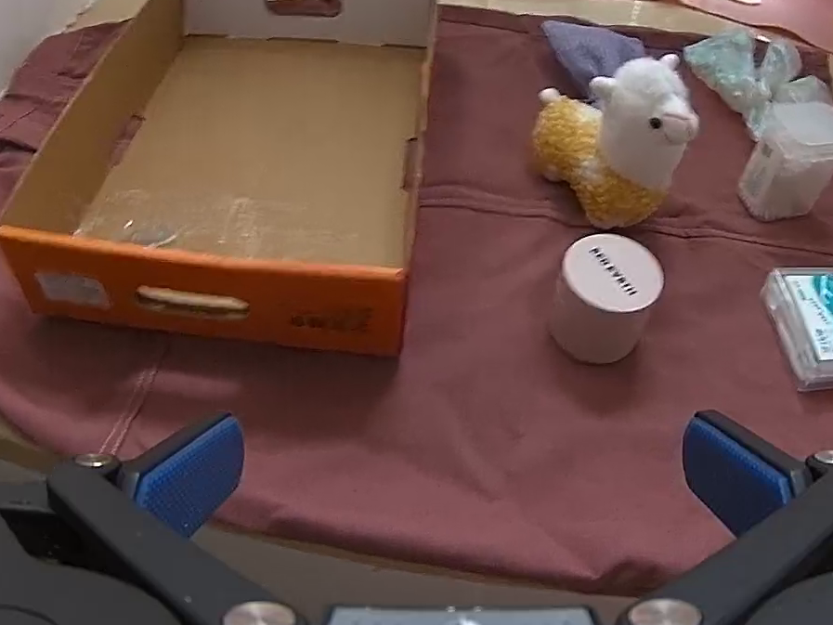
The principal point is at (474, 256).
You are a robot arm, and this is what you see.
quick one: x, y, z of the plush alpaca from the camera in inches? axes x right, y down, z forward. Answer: 3.5, -2.3, 15.9
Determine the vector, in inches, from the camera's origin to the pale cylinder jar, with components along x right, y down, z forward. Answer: 2.8, 1.1, 13.7
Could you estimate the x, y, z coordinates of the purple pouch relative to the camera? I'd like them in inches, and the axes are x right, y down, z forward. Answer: 3.7, -6.4, 21.3
